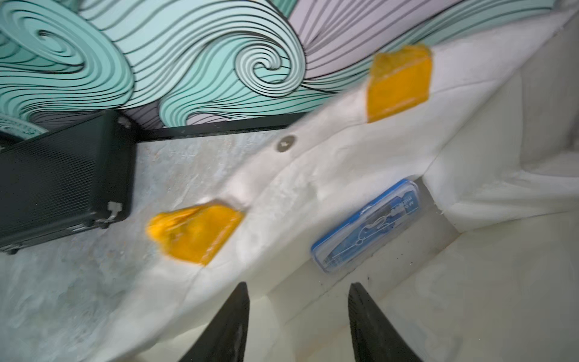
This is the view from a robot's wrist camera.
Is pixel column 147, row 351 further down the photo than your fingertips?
yes

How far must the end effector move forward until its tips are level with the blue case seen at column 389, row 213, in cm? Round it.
15

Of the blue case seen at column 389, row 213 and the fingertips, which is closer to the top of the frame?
the blue case seen at column 389, row 213

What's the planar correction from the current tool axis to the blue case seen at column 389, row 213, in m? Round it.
right: 0.12, down: 0.06

